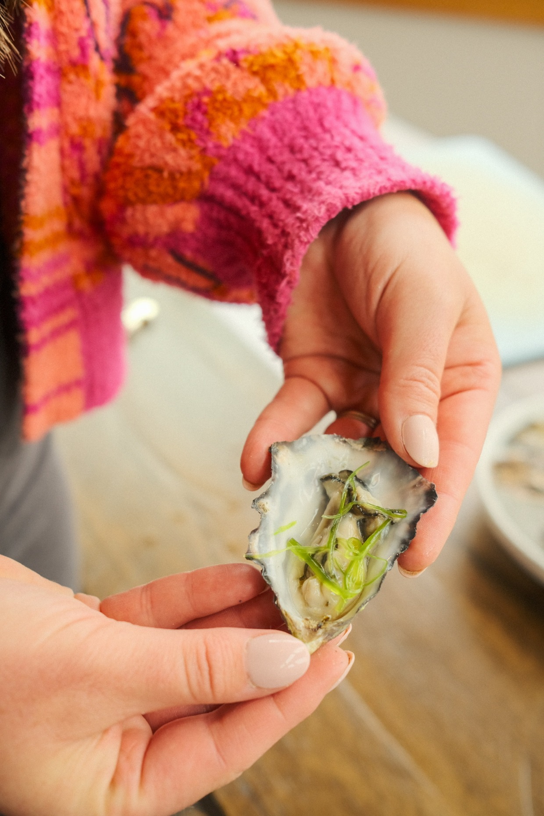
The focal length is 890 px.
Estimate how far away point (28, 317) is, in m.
0.310
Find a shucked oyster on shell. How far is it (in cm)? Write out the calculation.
Location: (341, 539)
Endpoints: (292, 632), (369, 440)
Span in pixels = sqrt((369 - 292)**2 + (632 - 440)**2) = 207 px
Real span ~ 6.6 cm
Distance from the camera = focal length * real span / span in pixels = 890 * 6.6 / 207 = 28.4 cm
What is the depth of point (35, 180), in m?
0.291
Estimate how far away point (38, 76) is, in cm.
27.5
